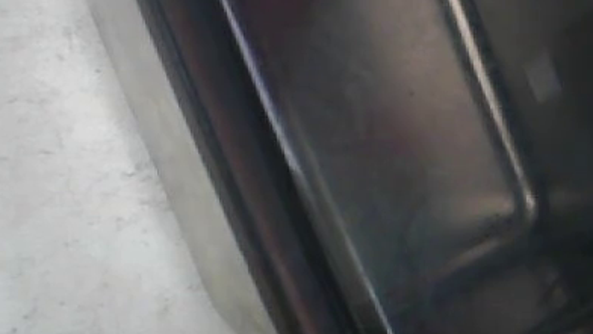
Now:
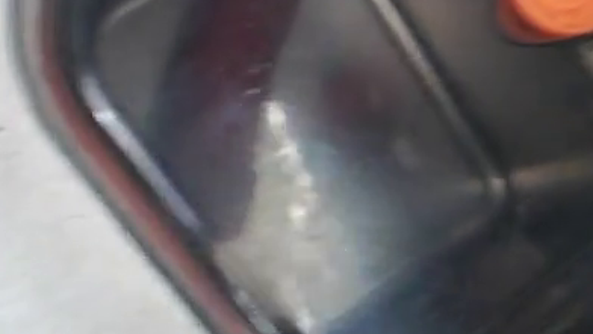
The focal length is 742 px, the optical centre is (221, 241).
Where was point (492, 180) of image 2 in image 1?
[526, 197]
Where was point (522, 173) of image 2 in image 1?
[558, 194]
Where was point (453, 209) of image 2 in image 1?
[480, 223]
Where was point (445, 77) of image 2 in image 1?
[485, 71]
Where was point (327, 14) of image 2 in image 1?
out of view
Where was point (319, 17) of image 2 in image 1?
out of view
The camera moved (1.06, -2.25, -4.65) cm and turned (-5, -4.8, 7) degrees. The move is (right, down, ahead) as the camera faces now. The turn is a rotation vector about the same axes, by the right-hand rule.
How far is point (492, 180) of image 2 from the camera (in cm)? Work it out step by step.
Match in image 1: (526, 197)
Lens distortion: small
With the camera's turn undone = (526, 197) rotated by (5, 4.8, -7) degrees = (593, 86)
Parallax in x = 593 - 492 = 101 px
Pixels from centre = 593 - 221 = 372 px
Depth = (focal length * move right - pixels from centre * move ahead) / parallax = (742 * 1.06 - 372 * (-4.65)) / 101 = (786.52 - (-1729.8)) / 101 = 2516.32 / 101 = 24.9 cm
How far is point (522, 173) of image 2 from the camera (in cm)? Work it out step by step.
Match in image 1: (558, 194)
Lens distortion: small
With the camera's turn undone = (558, 194) rotated by (5, 4.8, -7) degrees = (628, 78)
Parallax in x = 628 - 522 = 106 px
Pixels from centre = 628 - 221 = 407 px
Depth = (focal length * move right - pixels from centre * move ahead) / parallax = (742 * 1.06 - 407 * (-4.65)) / 106 = (786.52 - (-1892.55)) / 106 = 2679.07 / 106 = 25.3 cm
